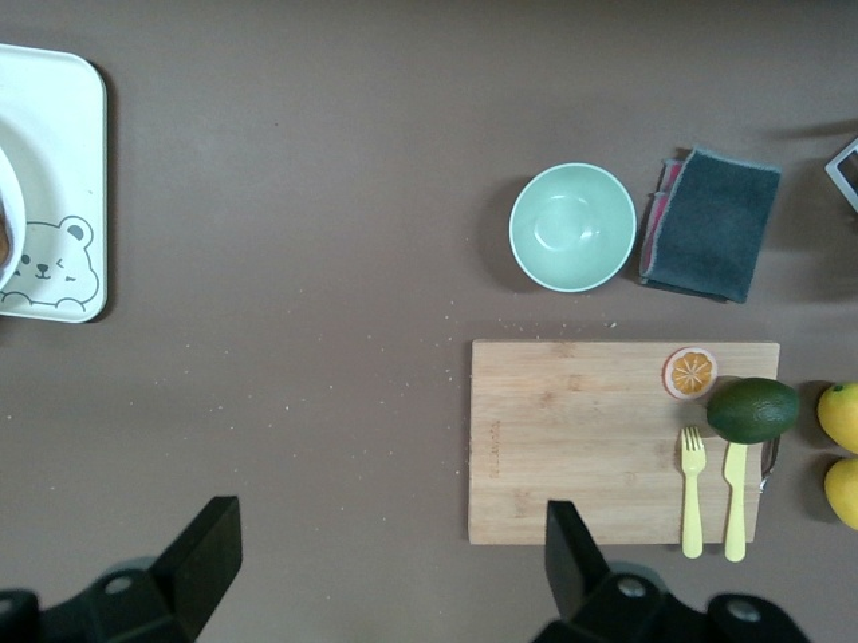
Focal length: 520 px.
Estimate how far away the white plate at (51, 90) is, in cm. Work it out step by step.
Actual size ≈ 26.5 cm
Edges: (52, 51), (52, 319)
Size in pixels = 319 - 51 = 268 px
Distance = focal length · actual size / size in pixels = 520 · 26.5 / 268 = 51.4 cm
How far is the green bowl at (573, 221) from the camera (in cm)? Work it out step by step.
Actual size ≈ 11.9 cm
Edges: (573, 164), (573, 291)
Size in pixels = 291 - 164 = 127 px
Distance = focal length · actual size / size in pixels = 520 · 11.9 / 127 = 48.7 cm
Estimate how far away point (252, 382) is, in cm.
56.5
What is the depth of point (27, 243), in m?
0.53
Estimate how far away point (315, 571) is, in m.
0.61
